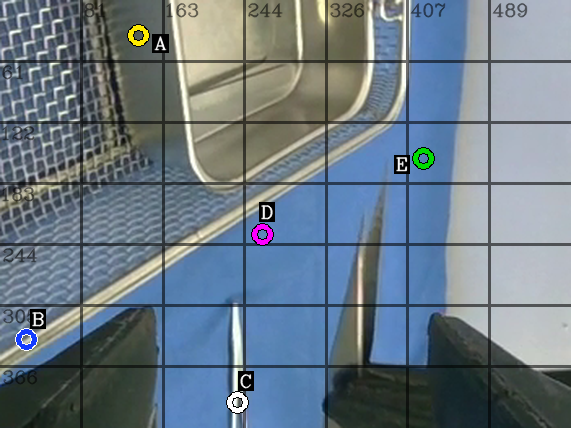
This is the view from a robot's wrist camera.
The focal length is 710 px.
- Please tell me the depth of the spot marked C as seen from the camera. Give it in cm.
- Roughly 45.1 cm
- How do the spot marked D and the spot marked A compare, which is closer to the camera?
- The spot marked A
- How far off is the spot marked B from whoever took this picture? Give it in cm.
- Roughly 21.5 cm
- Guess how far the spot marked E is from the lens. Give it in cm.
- Roughly 62.5 cm
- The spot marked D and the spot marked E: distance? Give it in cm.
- Roughly 24.6 cm
